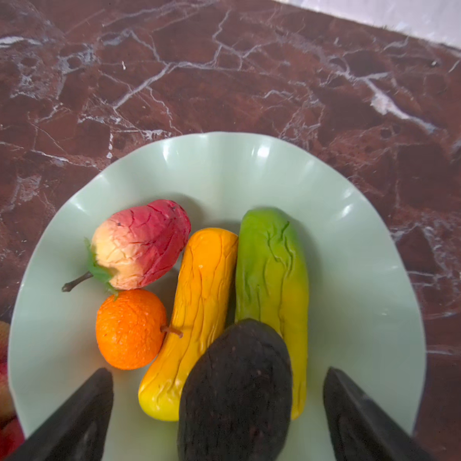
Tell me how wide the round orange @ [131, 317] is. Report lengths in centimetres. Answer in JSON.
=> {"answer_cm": 3.9}
